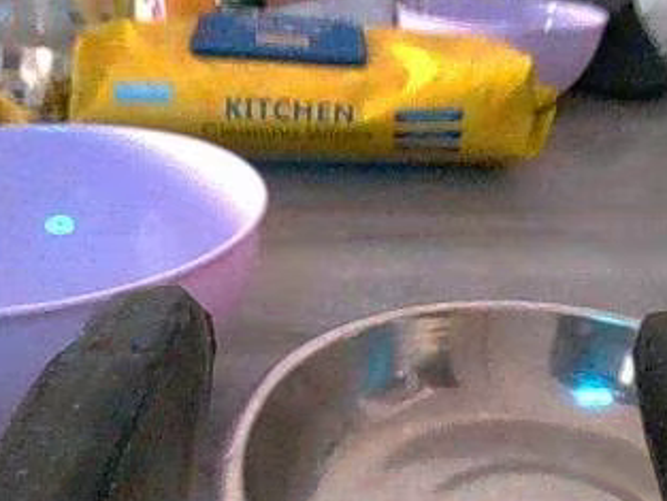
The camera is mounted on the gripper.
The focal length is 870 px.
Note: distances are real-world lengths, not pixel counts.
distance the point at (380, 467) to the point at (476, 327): 53 millimeters.
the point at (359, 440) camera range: 218 millimeters.
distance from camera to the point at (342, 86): 421 millimeters.
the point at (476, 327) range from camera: 245 millimeters.
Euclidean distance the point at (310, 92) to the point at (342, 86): 17 millimeters.
